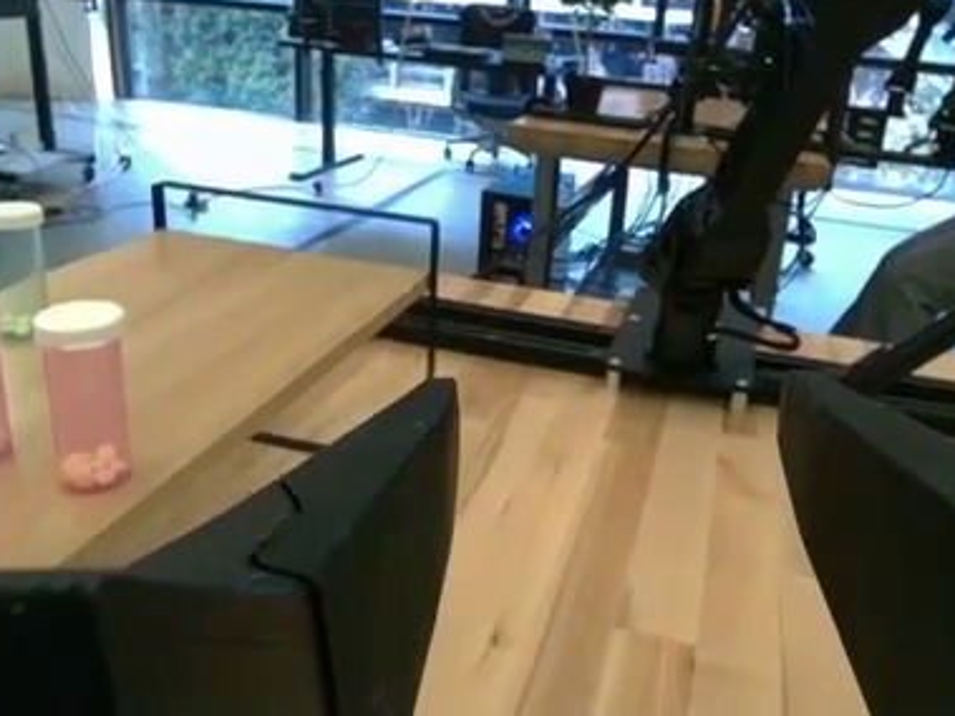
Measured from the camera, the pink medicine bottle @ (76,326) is 26.0 cm away.
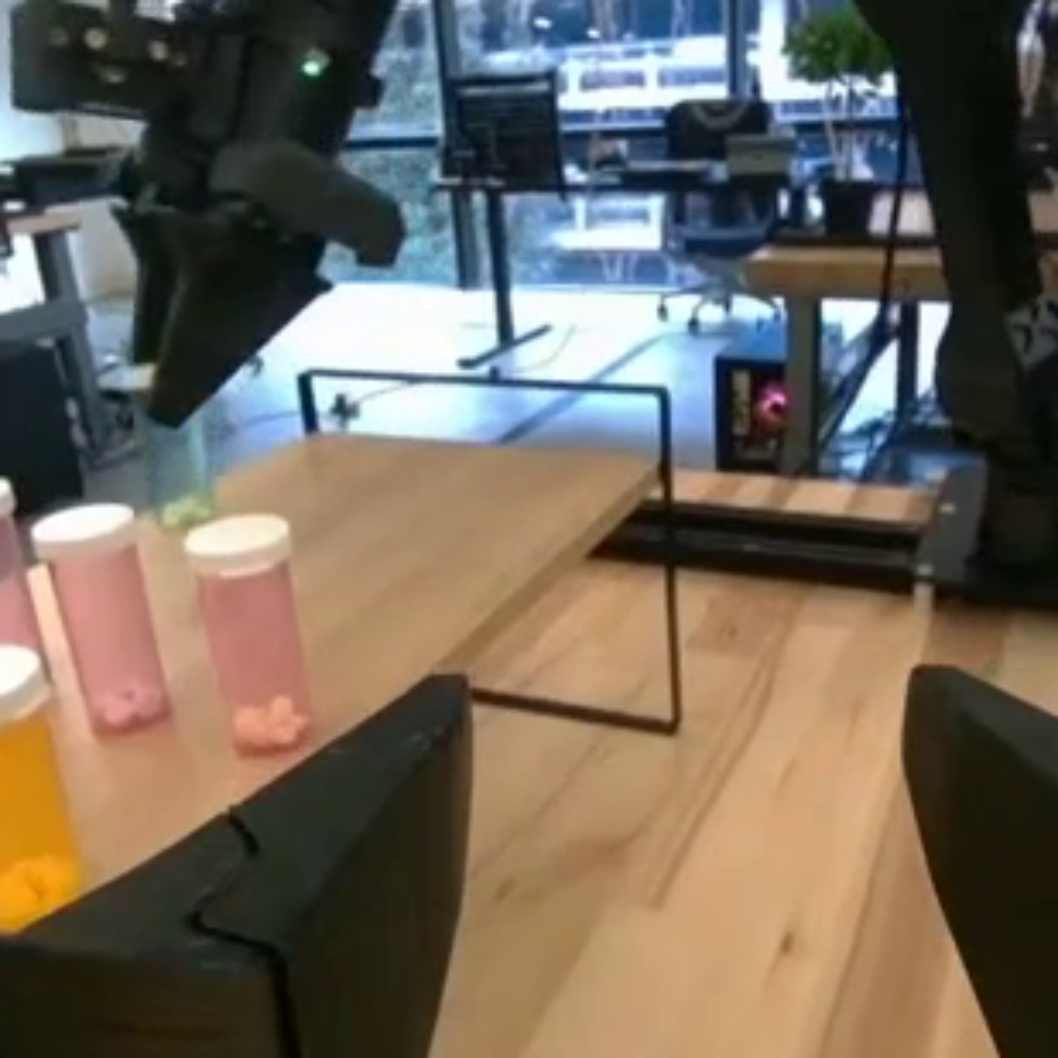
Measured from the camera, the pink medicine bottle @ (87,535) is 30.1 cm away.
